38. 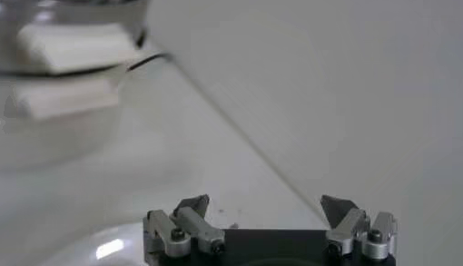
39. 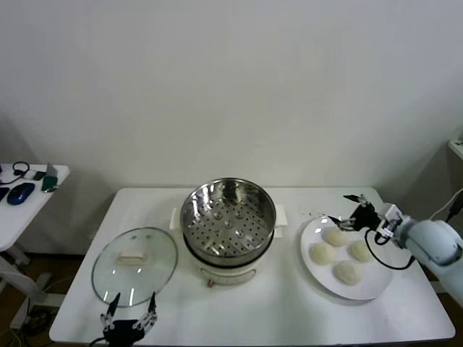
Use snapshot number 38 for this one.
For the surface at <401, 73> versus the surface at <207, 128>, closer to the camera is the surface at <401, 73>.
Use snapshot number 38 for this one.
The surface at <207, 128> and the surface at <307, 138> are 0.176m apart.
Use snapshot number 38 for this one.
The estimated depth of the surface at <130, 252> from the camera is 0.325m.
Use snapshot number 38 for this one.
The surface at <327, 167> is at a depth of 0.498m.
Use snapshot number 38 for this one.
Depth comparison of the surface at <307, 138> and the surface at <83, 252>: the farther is the surface at <307, 138>.
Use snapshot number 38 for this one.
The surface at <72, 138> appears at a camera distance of 0.381m.
